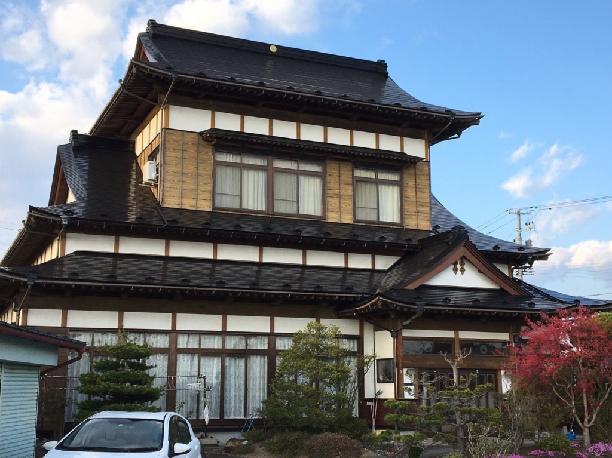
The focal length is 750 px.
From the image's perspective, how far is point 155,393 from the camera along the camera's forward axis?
1669cm

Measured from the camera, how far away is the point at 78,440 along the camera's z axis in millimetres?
10906

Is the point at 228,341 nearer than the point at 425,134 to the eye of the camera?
Yes

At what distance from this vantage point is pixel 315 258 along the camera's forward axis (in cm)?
2236

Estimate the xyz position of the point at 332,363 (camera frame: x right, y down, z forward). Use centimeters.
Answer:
(70, 351, 1950)

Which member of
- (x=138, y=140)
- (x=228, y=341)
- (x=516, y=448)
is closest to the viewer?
(x=516, y=448)

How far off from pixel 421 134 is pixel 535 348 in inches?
354

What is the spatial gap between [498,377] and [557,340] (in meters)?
3.83

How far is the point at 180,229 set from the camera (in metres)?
20.5

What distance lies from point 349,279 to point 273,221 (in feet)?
9.41

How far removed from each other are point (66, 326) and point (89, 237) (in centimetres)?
249

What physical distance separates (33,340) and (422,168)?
48.3ft

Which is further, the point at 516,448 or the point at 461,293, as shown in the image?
the point at 461,293

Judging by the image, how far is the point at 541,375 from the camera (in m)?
18.2

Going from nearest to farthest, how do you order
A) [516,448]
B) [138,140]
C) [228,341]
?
[516,448] → [228,341] → [138,140]

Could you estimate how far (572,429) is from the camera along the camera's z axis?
70.7 ft

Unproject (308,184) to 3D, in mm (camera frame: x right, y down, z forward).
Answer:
(65, -1379, 23266)

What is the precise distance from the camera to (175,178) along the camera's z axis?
845 inches

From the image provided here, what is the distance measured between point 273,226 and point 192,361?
4.60m

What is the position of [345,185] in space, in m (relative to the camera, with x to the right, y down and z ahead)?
(1.24, -1.38, 23.61)

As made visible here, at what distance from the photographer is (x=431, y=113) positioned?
77.7ft

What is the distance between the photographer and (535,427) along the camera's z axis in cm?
1773
